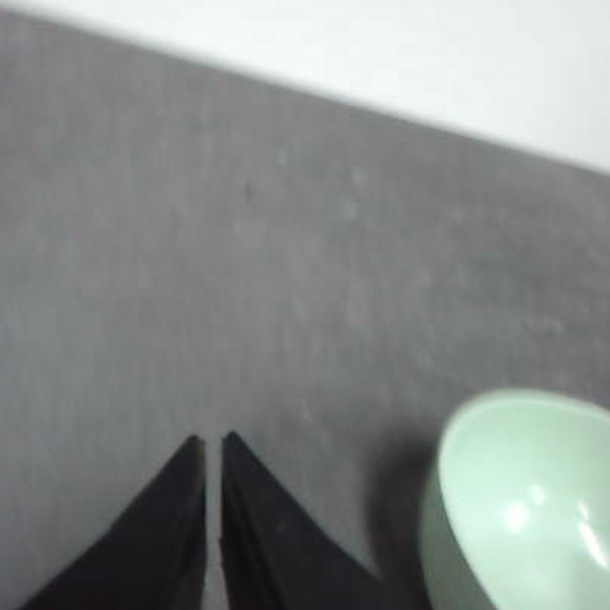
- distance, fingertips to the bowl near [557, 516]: 0.215 m
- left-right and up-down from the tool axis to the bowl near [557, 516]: 0.136 m to the right; 0.112 m down
